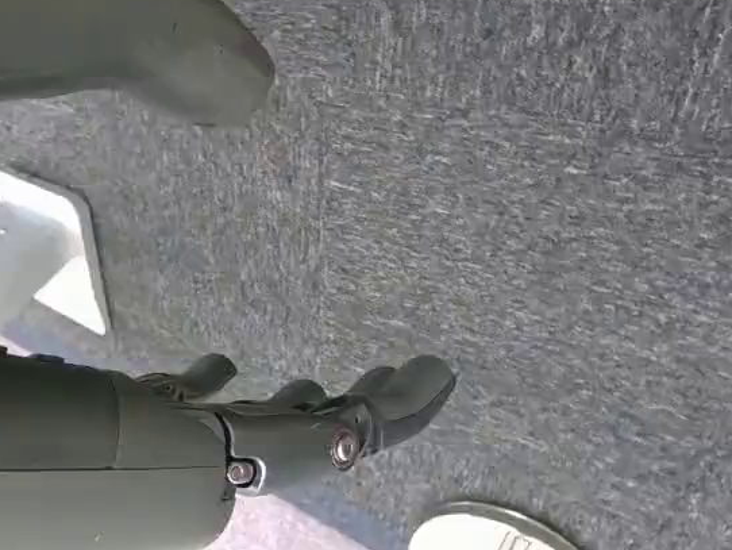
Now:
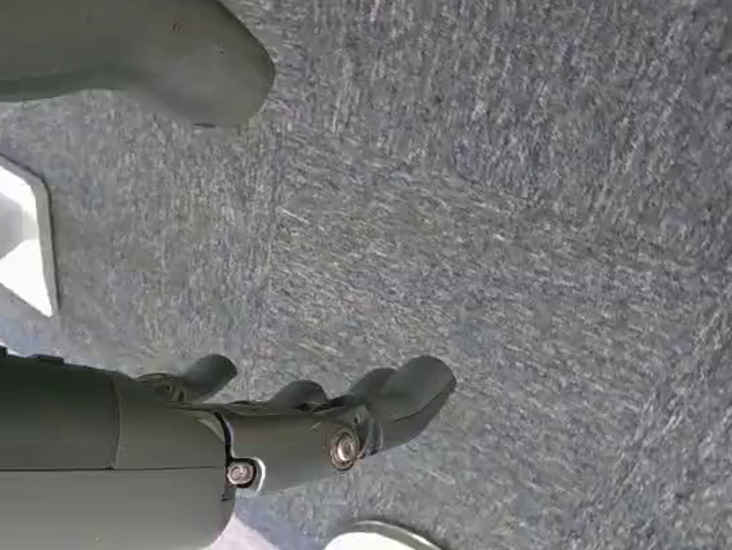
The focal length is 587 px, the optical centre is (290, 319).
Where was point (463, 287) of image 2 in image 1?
[537, 231]
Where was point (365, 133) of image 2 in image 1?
[411, 83]
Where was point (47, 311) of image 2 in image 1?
[100, 329]
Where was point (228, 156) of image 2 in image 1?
[269, 135]
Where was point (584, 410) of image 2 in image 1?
[689, 346]
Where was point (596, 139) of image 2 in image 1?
[674, 40]
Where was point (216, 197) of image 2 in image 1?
[260, 182]
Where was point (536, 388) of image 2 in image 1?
[631, 330]
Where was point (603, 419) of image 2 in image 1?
[713, 353]
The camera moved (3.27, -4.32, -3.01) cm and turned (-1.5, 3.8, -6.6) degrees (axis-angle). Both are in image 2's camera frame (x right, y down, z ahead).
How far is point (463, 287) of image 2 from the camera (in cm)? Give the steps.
Match in image 1: (537, 231)
Lens distortion: small
With the camera's turn undone = (537, 231) rotated by (1.5, -3.8, 6.6) degrees = (502, 244)
Parallax in y = 244 - 287 = -43 px
Pixels from centre = 244 - 319 = -75 px
Depth = (focal length * move down - pixels from centre * move ahead) / parallax = (587 * (-4.32) - (-75) * (-3.01)) / (-43) = (-2535.84 - 225.75) / (-43) = -2761.59 / (-43) = 64.2 cm
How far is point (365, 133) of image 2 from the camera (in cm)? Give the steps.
Match in image 1: (411, 83)
Lens distortion: small
With the camera's turn undone = (411, 83) rotated by (1.5, -3.8, 6.6) degrees = (399, 81)
Parallax in y = 81 - 133 = -52 px
Pixels from centre = 81 - 319 = -238 px
Depth = (focal length * move down - pixels from centre * move ahead) / parallax = (587 * (-4.32) - (-238) * (-3.01)) / (-52) = (-2535.84 - 716.38) / (-52) = -3252.22 / (-52) = 62.5 cm
